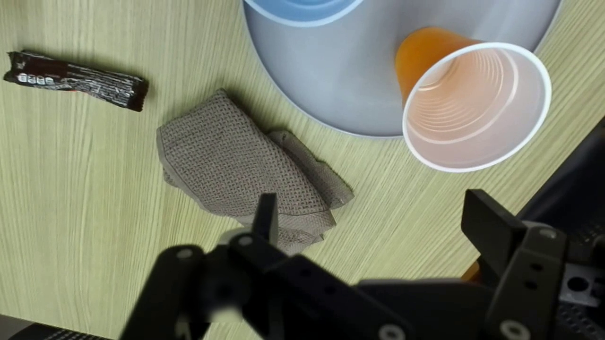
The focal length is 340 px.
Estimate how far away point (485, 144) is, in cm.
25.7
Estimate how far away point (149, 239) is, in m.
0.474
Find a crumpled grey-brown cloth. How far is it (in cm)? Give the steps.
Location: (241, 161)
Edges: (169, 121), (333, 226)
Span in the image = sqrt((333 - 169)**2 + (226 - 121)**2) = 195 px
Real span ~ 20.3 cm
Depth = focal length * real span / span in the image = 340 * 20.3 / 195 = 35.4 cm
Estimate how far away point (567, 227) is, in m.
0.424
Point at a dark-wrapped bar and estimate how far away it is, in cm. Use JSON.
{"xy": [78, 80], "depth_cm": 32.4}
